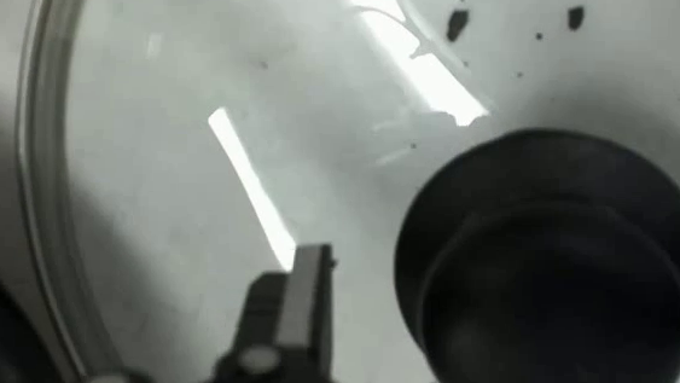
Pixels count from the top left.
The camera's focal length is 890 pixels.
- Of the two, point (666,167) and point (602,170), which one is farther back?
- point (666,167)
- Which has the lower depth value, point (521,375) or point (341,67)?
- point (521,375)
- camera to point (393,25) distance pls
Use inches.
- 7.7 inches
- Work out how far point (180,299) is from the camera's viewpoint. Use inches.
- 9.1 inches
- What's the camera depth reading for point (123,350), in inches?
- 9.5 inches
